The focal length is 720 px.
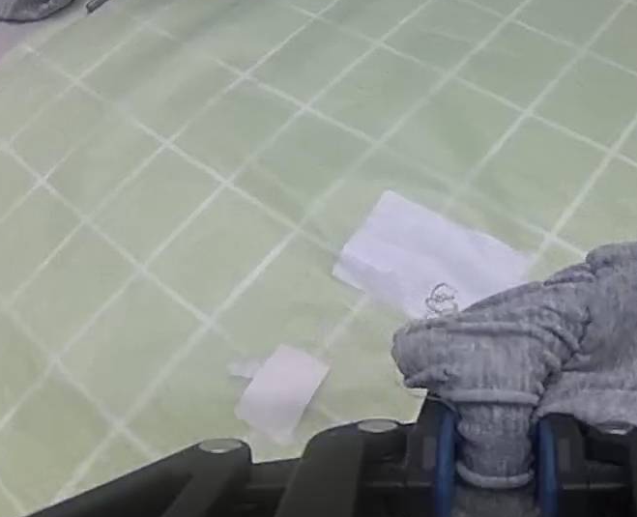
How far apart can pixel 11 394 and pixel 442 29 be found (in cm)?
23.4

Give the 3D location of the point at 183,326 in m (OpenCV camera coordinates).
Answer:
(-0.047, 0.023, 0.247)

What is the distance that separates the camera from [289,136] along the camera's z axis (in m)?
0.29

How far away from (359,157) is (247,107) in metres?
0.06

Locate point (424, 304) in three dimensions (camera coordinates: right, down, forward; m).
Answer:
(0.035, 0.015, 0.234)

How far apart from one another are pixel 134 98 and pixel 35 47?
0.294 ft

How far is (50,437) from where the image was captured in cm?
23.2

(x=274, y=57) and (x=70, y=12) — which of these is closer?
(x=274, y=57)

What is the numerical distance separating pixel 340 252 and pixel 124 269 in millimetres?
82

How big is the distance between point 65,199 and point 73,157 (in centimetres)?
2.3

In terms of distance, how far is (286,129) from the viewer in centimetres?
28.8

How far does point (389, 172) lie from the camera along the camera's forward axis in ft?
0.87

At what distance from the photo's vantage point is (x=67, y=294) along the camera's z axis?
263mm

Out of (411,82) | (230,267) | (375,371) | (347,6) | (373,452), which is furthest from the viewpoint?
(347,6)

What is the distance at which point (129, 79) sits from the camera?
324 mm

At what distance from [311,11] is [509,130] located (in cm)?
12.0

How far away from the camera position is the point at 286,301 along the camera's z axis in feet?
0.80

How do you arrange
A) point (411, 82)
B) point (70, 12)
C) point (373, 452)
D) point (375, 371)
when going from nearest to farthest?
point (373, 452) < point (375, 371) < point (411, 82) < point (70, 12)

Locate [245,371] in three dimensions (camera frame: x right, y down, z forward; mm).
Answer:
(-25, 36, 233)

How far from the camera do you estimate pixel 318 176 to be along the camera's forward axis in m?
0.27

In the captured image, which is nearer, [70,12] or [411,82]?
[411,82]

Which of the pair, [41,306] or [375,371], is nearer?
[375,371]

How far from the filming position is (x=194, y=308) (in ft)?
0.82
